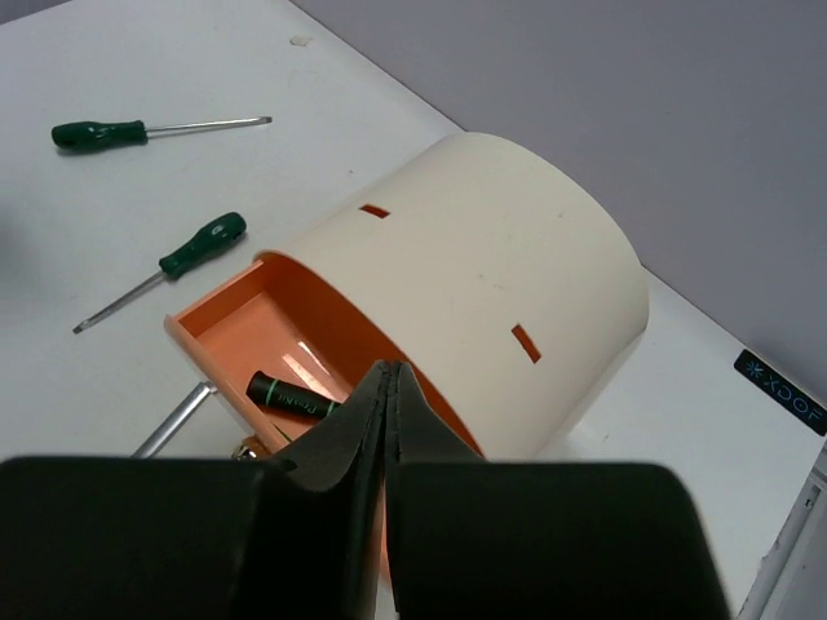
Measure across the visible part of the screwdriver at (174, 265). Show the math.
Actual size ≈ 19.8 cm
Edges: (74, 332), (243, 219)
Size in the image = √((243 − 74)² + (332 − 219)²) = 203 px
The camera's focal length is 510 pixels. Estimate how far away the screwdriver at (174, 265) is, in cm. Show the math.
Distance = focal length × actual size / size in the image = 510 × 19.8 / 203 = 49.7 cm
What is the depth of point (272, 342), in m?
0.31
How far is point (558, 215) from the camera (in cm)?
29.6
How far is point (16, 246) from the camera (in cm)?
52.6
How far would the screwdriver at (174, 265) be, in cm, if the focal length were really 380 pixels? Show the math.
Distance = focal length × actual size / size in the image = 380 × 19.8 / 203 = 37.1 cm
